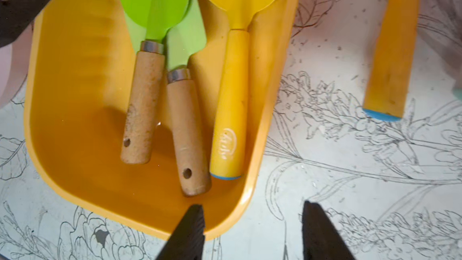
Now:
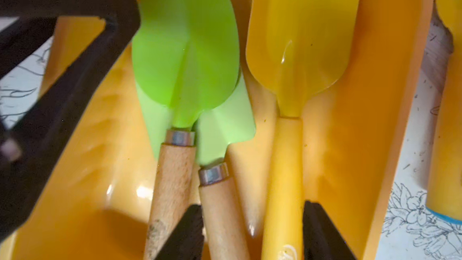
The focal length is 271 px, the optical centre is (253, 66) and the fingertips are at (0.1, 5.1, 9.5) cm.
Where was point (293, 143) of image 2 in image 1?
[237, 50]
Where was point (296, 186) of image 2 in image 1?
[239, 85]
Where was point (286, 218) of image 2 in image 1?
[229, 108]
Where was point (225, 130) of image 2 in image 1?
[187, 43]
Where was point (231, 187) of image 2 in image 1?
[191, 86]
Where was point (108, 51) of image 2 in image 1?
out of view
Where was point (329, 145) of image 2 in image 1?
[273, 54]
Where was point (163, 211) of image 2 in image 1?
[135, 98]
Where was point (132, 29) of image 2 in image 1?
out of view
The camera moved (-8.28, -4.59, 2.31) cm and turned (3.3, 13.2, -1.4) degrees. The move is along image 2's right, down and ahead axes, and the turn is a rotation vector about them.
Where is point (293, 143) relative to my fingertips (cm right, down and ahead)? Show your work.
In image 1: (237, 50)
Lens distortion: small
Corrected for the turn = (237, 50) rotated by (-3.3, -13.2, 1.4) degrees = (173, 64)
Shift in x = 173 - 293 = -120 px
Pixels from centre = 173 - 253 = -80 px
Depth = (focal length * move right - pixels from centre * move ahead) / shift = (271 * (-8.28) - (-80) * 2.31) / (-120) = (-2243.88 - (-184.8)) / (-120) = -2059.08 / (-120) = 17.2 cm
Right of the camera: about 2.5 cm
Down from the camera: about 4.5 cm
From the fingertips = (right, down, depth) - fingertips = (2.5, 4.5, 17.2) - (0.1, 5.1, 9.5) = (2.4, -0.6, 7.7) cm
Would the fingertips close on that exact spot? no
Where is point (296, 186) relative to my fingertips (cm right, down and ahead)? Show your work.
In image 1: (239, 85)
Lens distortion: small
Corrected for the turn = (239, 85) rotated by (-3.3, -13.2, 1.4) degrees = (174, 101)
Shift in x = 174 - 296 = -122 px
Pixels from centre = 174 - 253 = -79 px
Depth = (focal length * move right - pixels from centre * move ahead) / shift = (271 * (-8.28) - (-79) * 2.31) / (-122) = (-2243.88 - (-182.49)) / (-122) = -2061.39 / (-122) = 16.9 cm
Right of the camera: about 2.7 cm
Down from the camera: about 7.0 cm
From the fingertips = (right, down, depth) - fingertips = (2.7, 7.0, 16.9) - (0.1, 5.1, 9.5) = (2.6, 1.9, 7.4) cm
Would the fingertips close on that exact spot? no
